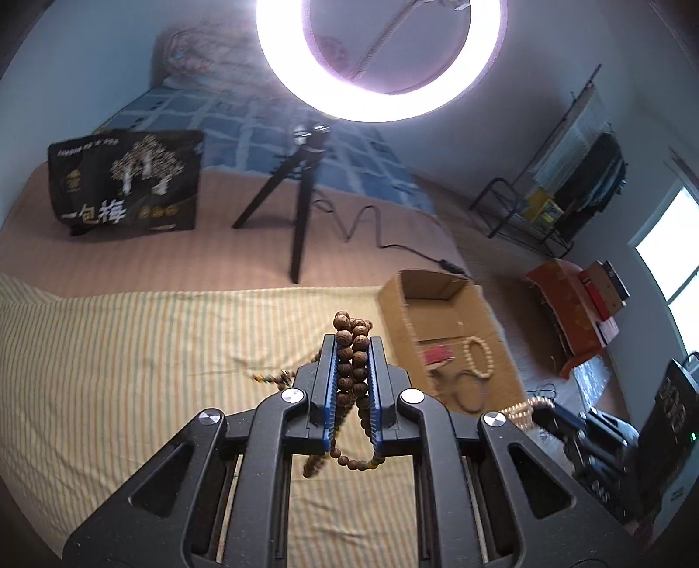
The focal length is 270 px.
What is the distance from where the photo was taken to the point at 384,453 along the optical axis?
64mm

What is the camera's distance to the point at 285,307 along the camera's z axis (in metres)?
0.328

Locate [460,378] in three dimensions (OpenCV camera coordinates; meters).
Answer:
(0.169, 0.156, 0.367)

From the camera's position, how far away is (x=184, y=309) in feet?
0.864

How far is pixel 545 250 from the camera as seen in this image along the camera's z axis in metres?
2.509

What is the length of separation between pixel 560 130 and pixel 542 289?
1.140m

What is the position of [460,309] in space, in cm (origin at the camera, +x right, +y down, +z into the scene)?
(19.4, 5.9, 44.7)

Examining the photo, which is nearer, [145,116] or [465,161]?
[145,116]

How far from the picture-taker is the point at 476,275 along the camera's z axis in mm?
1311

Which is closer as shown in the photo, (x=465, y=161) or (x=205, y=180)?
(x=205, y=180)

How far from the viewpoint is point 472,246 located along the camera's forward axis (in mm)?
1511

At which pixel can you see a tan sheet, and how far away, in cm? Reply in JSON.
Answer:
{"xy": [132, 258], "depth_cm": 26.5}

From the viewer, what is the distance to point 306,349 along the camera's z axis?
304 millimetres

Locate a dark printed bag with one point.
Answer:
(126, 179)

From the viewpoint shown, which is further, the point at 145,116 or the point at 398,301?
the point at 145,116

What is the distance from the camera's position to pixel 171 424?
7.25 inches

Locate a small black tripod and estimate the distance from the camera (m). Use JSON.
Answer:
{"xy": [304, 204], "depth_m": 0.321}

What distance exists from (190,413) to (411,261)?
44.6 centimetres

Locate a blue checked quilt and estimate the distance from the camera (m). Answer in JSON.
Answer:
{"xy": [261, 126], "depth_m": 0.671}

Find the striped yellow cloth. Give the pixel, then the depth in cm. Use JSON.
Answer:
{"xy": [132, 359], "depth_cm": 20.0}

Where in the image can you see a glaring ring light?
[379, 65]

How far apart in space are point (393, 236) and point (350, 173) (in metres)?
0.250

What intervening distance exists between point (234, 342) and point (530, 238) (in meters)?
2.964
